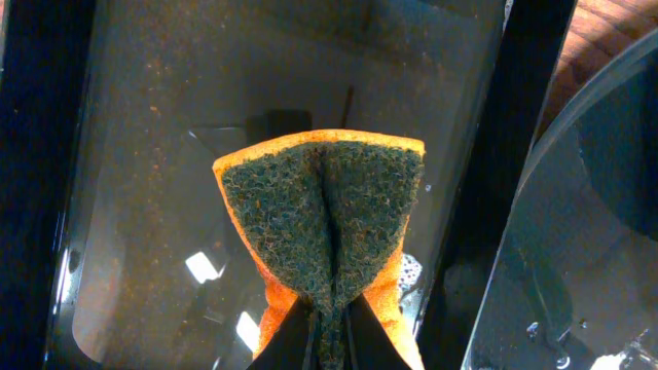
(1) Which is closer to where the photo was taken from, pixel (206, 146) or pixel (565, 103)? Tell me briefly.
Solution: Pixel (206, 146), I think.
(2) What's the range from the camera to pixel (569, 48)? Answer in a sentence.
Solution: Pixel (569, 48) sits about 172 mm away.
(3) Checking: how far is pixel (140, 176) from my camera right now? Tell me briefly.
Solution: 148 mm or so.
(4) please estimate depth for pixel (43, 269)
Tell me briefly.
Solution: Close to 143 mm.
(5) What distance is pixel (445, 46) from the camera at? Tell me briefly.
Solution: Estimated at 160 mm.
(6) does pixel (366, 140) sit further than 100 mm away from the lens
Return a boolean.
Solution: False
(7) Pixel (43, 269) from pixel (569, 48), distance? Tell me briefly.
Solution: Roughly 273 mm.
